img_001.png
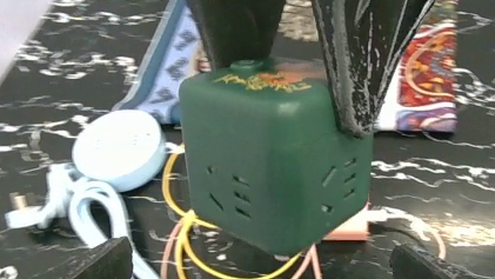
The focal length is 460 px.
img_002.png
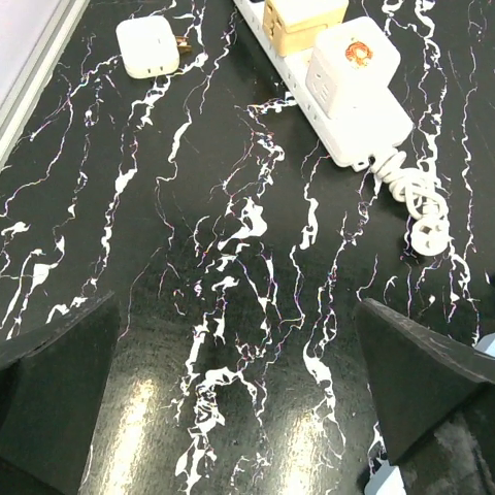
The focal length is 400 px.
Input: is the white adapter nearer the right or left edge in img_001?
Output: left
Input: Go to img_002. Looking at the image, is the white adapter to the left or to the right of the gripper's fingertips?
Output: right
